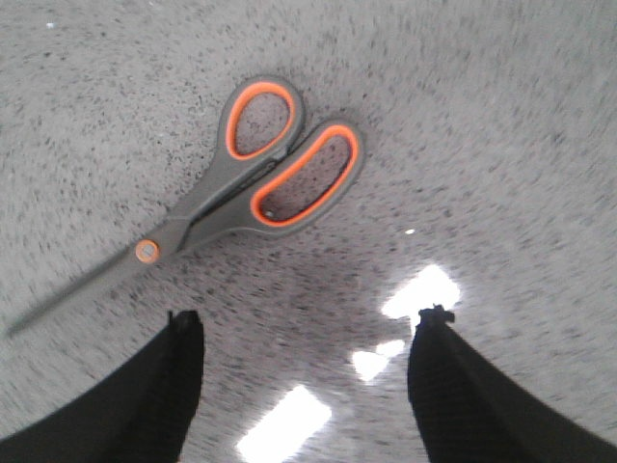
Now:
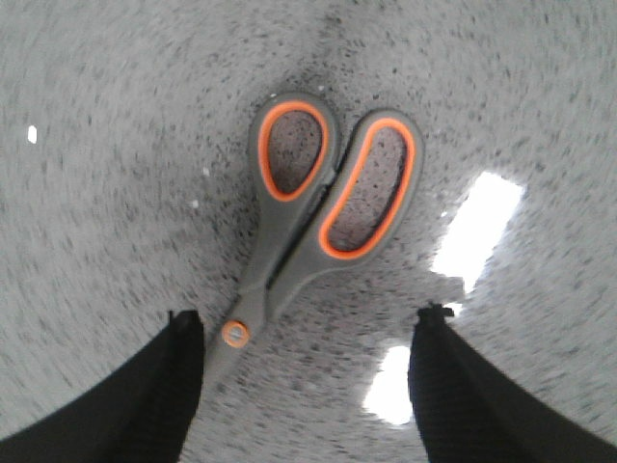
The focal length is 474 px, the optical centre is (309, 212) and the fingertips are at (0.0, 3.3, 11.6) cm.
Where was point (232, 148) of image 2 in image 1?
[212, 103]
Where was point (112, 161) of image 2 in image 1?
[107, 74]
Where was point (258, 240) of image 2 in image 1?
[201, 183]
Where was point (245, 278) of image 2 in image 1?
[176, 209]
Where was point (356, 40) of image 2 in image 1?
[343, 60]
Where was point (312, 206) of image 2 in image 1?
[257, 175]
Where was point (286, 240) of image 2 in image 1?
[223, 191]
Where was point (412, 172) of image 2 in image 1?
[347, 176]
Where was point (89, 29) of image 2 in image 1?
out of view
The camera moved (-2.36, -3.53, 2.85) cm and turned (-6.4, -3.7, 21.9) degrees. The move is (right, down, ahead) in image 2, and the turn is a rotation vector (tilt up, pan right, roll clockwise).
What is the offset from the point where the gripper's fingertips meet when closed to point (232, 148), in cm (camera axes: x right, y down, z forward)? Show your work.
Same point in image 1: (212, 103)
Lens distortion: small
Corrected for the turn = (212, 103) rotated by (6.4, 3.7, -21.9) degrees = (197, 88)
Parallax in y = 88 − 148 = -60 px
Pixels from centre = 88 − 212 = -124 px
Depth = (focal length × move down − pixels from centre × move ahead) / parallax = (474 × (-3.53) − (-124) × 2.85) / (-60) = (-1673.22 − (-353.4)) / (-60) = -1319.82 / (-60) = 22.0 cm
Right of the camera = (x − centre x) × depth / focal length = (232 − 309) × 22.0 / 474 = -3.6 cm
Down from the camera = (y − centre y) × depth / focal length = (148 − 212) × 22.0 / 474 = -3.0 cm
From the fingertips = (right, down, depth) − fingertips = (-3.6, -3.0, 22.0) − (0.0, 3.3, 11.6) = (-3.6, -6.3, 10.4) cm
Between the fingers? no
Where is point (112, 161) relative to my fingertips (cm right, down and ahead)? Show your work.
Same point in image 1: (107, 74)
Lens distortion: small
Corrected for the turn = (107, 74) rotated by (6.4, 3.7, -21.9) degrees = (90, 102)
Parallax in y = 102 − 161 = -59 px
Pixels from centre = 102 − 212 = -110 px
Depth = (focal length × move down − pixels from centre × move ahead) / parallax = (474 × (-3.53) − (-110) × 2.85) / (-59) = (-1673.22 − (-313.5)) / (-59) = -1359.72 / (-59) = 23.0 cm
Right of the camera = (x − centre x) × depth / focal length = (112 − 309) × 23.0 / 474 = -9.6 cm
Down from the camera = (y − centre y) × depth / focal length = (161 − 212) × 23.0 / 474 = -2.5 cm
From the fingertips = (right, down, depth) − fingertips = (-9.6, -2.5, 23.0) − (0.0, 3.3, 11.6) = (-9.6, -5.8, 11.4) cm
Between the fingers? no
